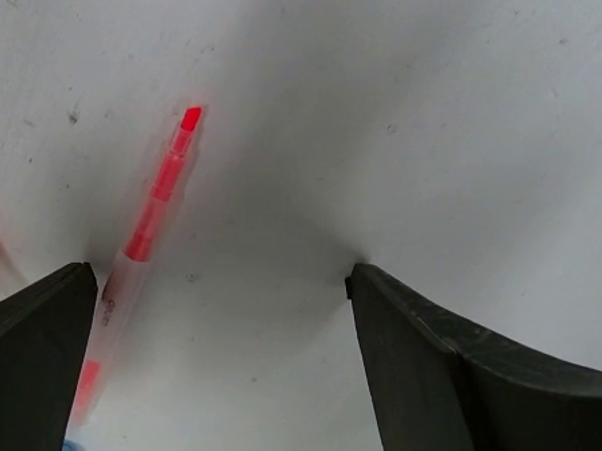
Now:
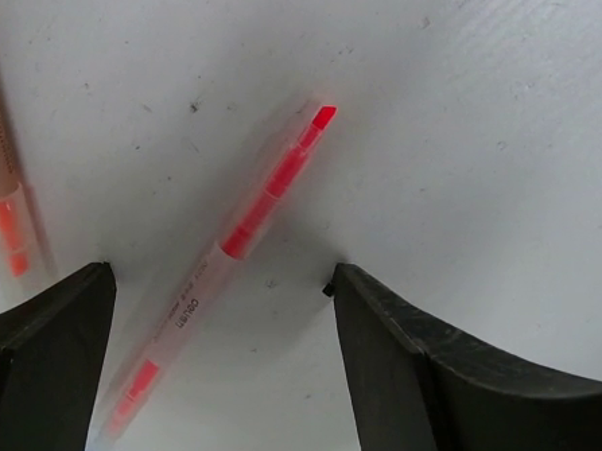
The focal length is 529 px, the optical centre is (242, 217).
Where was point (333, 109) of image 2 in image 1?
[198, 110]
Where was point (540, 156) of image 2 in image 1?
[436, 137]
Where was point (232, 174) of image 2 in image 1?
[126, 178]
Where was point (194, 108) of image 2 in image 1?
[73, 119]
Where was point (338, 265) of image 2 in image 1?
moved
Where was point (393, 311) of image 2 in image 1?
on the gripper
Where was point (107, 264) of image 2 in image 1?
moved
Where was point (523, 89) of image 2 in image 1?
[401, 70]
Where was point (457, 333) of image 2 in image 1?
on the gripper
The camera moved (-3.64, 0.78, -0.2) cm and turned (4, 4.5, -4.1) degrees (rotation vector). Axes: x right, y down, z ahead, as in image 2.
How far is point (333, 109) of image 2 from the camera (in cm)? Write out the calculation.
Match in image 1: (198, 110)
Lens distortion: small
Without the rotation = (198, 110) rotated by (-4, -4.5, 4.1) degrees = (163, 143)
Disparity in x = 163 - 333 = -170 px
Pixels from centre = 163 - 242 = -79 px
Depth = (focal length * move right - pixels from centre * move ahead) / disparity = (529 * (-3.64) - (-79) * (-0.2)) / (-170) = (-1925.56 - 15.8) / (-170) = -1941.36 / (-170) = 11.4 cm
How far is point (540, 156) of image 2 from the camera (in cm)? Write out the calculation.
Match in image 1: (436, 137)
Lens distortion: small
Without the rotation = (436, 137) rotated by (-4, -4.5, 4.1) degrees = (393, 188)
Disparity in x = 393 - 540 = -147 px
Pixels from centre = 393 - 242 = 151 px
Depth = (focal length * move right - pixels from centre * move ahead) / disparity = (529 * (-3.64) - 151 * (-0.2)) / (-147) = (-1925.56 - (-30.2)) / (-147) = -1895.36 / (-147) = 12.9 cm
